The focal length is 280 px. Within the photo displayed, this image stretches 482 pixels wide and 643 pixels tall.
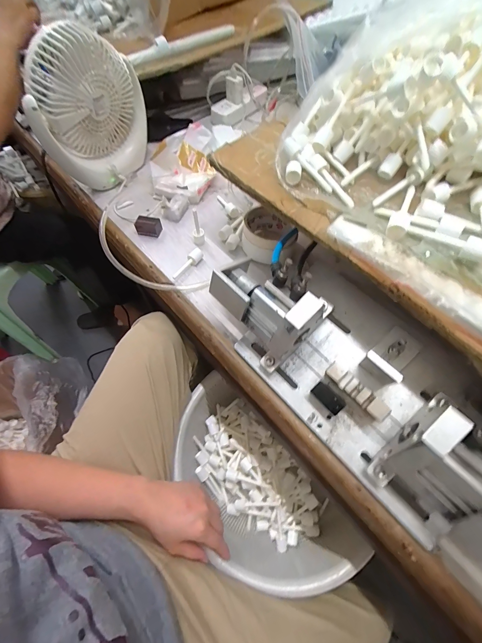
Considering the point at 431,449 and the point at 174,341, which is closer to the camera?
the point at 431,449

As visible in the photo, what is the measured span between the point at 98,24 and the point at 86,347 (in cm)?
108.7

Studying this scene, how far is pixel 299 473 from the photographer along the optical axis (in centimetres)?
52.4

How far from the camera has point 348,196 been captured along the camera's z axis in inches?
12.44

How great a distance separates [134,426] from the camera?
431mm

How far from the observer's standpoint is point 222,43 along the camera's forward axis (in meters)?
0.605

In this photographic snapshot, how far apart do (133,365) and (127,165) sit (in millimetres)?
394

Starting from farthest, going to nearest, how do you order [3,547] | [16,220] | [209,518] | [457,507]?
[16,220] > [209,518] > [457,507] > [3,547]

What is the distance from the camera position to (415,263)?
0.249 metres

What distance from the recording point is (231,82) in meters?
0.617

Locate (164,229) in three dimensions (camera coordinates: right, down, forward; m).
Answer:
(-0.133, -0.160, 0.489)

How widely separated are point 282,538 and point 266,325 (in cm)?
41.2

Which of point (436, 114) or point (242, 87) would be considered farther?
point (242, 87)

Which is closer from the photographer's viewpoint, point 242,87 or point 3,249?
point 242,87

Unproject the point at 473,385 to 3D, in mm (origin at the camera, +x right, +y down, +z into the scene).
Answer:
(238, 66, 288)

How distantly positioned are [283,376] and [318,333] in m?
0.068

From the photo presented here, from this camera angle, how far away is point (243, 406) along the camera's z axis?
0.601 m

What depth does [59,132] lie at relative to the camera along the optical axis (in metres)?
0.445

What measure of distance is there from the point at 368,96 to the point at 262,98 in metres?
0.465

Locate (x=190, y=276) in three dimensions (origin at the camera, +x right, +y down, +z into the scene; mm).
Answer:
(-82, -72, 453)

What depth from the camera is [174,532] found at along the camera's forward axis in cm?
34.7

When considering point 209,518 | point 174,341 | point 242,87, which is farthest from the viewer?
point 242,87

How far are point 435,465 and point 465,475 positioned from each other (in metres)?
0.019
